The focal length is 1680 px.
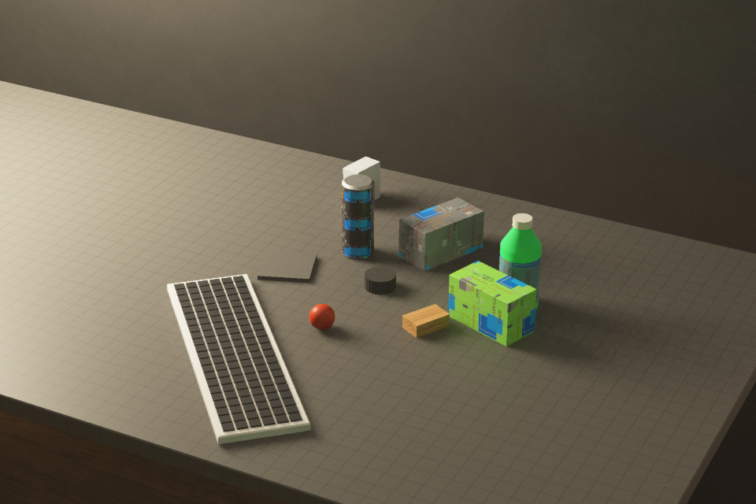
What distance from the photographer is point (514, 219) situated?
100.89 inches

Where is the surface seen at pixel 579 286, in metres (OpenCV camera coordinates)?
(0.324, 0.055, 2.693)

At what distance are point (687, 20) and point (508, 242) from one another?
0.60 meters

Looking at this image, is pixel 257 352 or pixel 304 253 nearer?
pixel 257 352

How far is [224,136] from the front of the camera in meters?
3.18

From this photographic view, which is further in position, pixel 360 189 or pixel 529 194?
pixel 529 194

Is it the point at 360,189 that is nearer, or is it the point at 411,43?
the point at 360,189

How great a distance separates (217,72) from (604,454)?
1426 millimetres

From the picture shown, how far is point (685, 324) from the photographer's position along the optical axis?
2.59 meters

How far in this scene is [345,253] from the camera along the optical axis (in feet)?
9.07

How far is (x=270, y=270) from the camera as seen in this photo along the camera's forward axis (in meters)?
2.71

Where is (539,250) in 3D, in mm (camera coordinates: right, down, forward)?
(248, -2, 2577)

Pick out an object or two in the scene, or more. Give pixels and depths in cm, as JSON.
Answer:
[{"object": "box", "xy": [492, 302], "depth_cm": 252.0}, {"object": "cap", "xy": [379, 280], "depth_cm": 265.6}]

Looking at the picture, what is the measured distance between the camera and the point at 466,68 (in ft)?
10.26

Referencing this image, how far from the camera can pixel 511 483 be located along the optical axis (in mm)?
2231

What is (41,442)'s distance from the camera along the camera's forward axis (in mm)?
3902

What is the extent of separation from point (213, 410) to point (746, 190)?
1.13m

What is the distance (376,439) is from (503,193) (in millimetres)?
996
